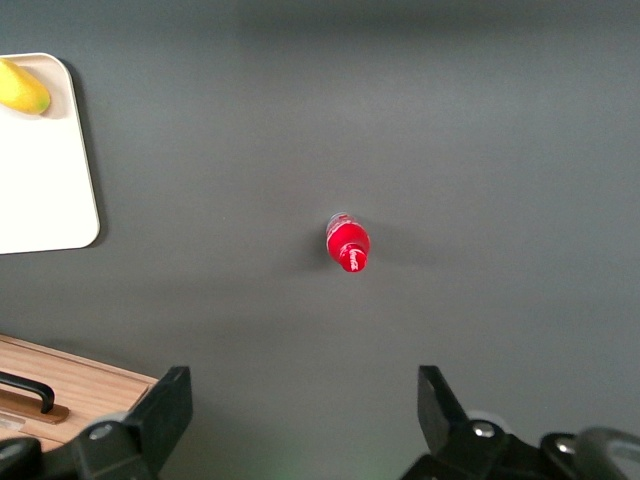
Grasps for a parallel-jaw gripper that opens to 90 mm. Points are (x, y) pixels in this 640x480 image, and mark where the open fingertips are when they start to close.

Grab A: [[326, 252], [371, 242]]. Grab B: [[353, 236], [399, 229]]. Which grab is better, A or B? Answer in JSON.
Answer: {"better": "A", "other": "finger_hits_object"}

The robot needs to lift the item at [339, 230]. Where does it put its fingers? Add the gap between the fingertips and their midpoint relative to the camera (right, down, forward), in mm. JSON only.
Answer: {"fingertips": [[326, 231], [378, 269]], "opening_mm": 70, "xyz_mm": [30, 11, 412]}

